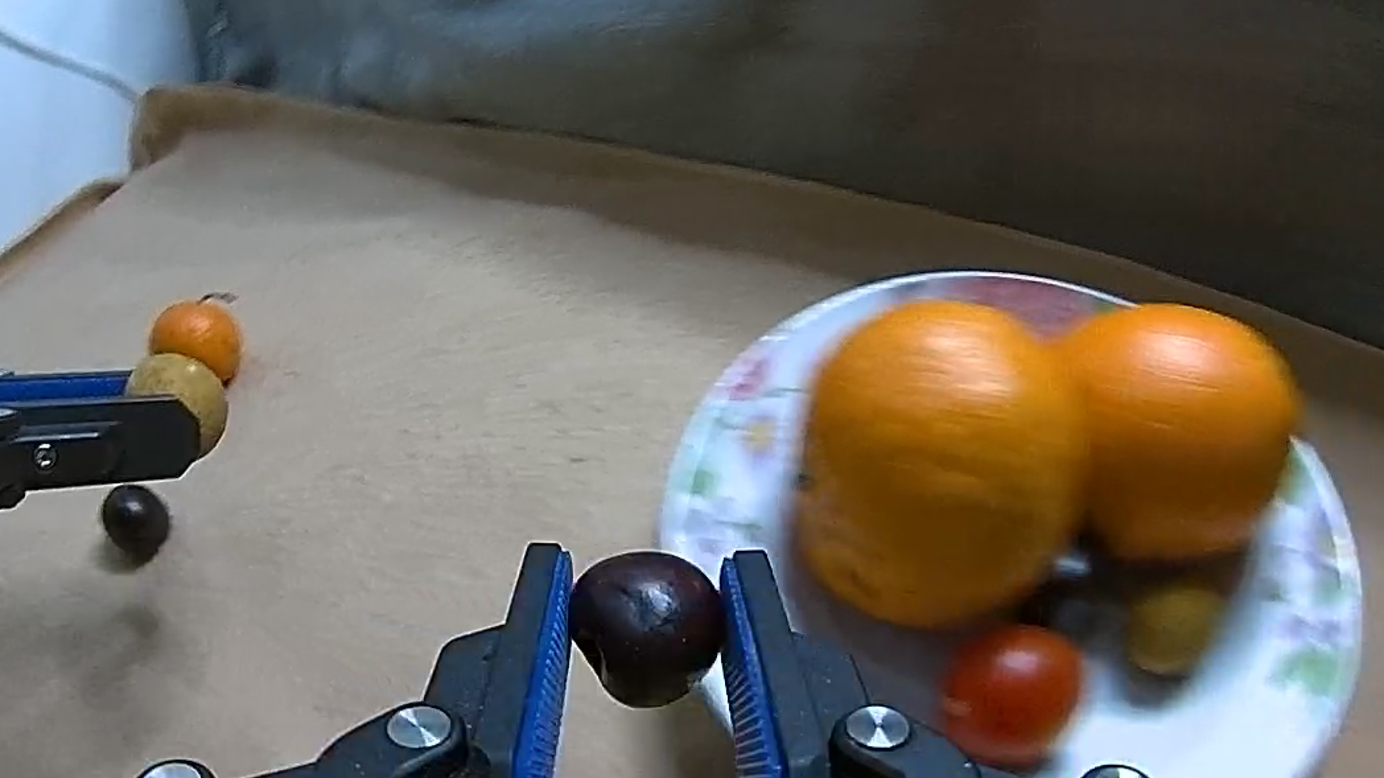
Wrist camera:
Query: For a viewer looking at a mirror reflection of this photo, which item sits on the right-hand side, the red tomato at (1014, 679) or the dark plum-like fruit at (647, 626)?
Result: The dark plum-like fruit.
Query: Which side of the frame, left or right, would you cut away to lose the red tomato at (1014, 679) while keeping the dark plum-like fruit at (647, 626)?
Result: Right.
